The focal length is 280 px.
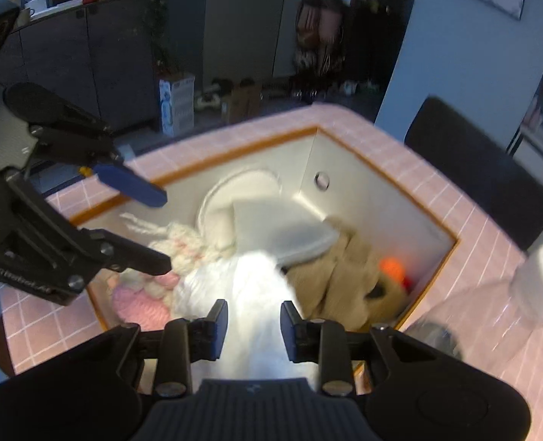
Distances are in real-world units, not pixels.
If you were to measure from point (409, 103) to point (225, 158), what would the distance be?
180.1 centimetres

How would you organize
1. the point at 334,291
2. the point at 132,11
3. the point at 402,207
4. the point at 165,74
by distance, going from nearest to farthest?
1. the point at 334,291
2. the point at 402,207
3. the point at 132,11
4. the point at 165,74

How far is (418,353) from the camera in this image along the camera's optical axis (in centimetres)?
6.8

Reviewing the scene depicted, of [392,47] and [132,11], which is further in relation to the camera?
[392,47]

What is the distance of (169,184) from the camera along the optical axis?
0.780 feet

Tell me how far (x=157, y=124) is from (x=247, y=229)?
173.2 cm

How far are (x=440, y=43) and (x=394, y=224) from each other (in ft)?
5.47

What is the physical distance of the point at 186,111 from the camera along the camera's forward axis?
5.448 feet

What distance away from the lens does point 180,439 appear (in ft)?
0.12

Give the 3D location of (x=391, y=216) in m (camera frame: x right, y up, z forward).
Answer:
(0.126, 0.005, 0.281)

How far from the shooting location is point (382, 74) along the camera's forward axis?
9.064 ft

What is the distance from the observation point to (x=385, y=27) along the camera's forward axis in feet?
7.71

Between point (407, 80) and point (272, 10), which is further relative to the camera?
point (272, 10)

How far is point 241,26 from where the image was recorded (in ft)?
6.05

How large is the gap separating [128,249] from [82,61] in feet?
5.14

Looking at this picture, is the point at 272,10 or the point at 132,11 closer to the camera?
the point at 132,11

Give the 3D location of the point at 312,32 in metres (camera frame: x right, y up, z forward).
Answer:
(0.389, 1.741, 2.184)

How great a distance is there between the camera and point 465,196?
49.7 cm

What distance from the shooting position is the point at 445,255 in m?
0.24

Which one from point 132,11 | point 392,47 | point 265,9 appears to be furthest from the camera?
point 392,47

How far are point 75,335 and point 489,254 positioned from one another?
62.2 cm

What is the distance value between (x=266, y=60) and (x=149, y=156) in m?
2.24

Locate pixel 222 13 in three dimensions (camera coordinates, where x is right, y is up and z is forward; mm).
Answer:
(-337, 1531, 1664)
